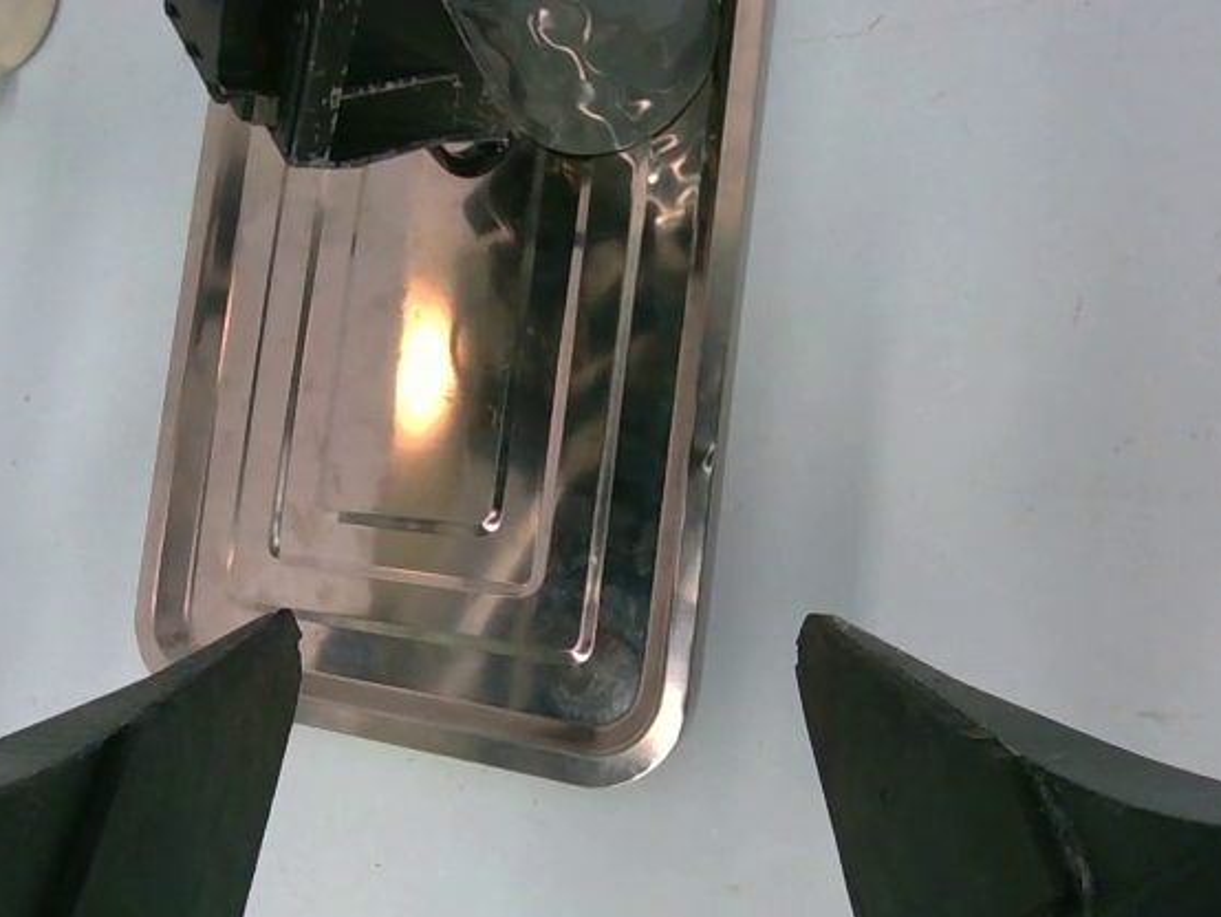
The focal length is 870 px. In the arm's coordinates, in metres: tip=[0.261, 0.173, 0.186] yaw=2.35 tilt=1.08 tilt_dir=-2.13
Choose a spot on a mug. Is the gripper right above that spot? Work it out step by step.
Mug: pixel (589, 67)
Where the gripper would land: (741, 644)
Error right in the picture ≈ -0.032 m
Error up in the picture ≈ 0.191 m
Picture right, in the arm's axes = (cos(yaw), sin(yaw)) = (cos(2.35), sin(2.35)) = (-0.703, 0.711)
Picture up, in the arm's axes = (-sin(yaw), cos(yaw)) = (-0.711, -0.703)
Move = error right · picture right + error up · picture up = -0.032 · (-0.703, 0.711) + 0.191 · (-0.711, -0.703) = (-0.113, -0.157) m
New position = tip + move = (0.261, 0.173) + (-0.113, -0.157) = (0.148, 0.016) m
Distance to move = √((-0.113)² + (-0.157)²) = 0.193 m
Lined up (within 0.02 m)? 0.193 ≥ 0.02, so no
